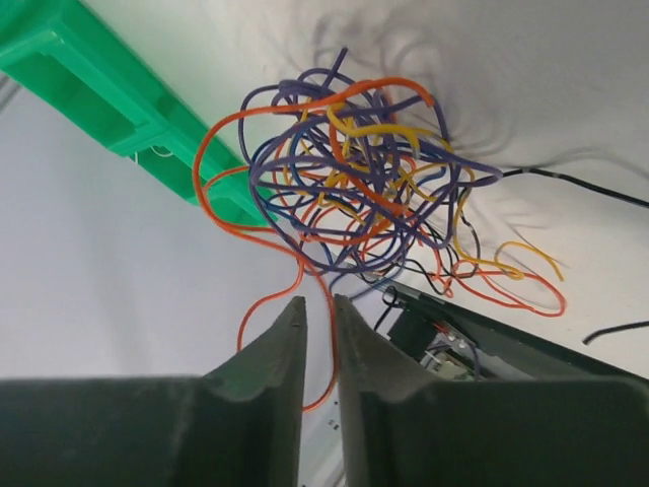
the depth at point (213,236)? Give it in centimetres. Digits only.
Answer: 82.6
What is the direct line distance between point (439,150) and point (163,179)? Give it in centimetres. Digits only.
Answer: 46.7
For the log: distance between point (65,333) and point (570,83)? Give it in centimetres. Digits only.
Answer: 91.3
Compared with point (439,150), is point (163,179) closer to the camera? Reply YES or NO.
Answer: NO
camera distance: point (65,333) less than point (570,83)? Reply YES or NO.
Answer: NO
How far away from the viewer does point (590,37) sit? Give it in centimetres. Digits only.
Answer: 7.1
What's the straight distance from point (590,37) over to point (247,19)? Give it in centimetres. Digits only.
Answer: 12.4
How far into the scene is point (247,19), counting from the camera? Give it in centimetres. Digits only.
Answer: 15.3
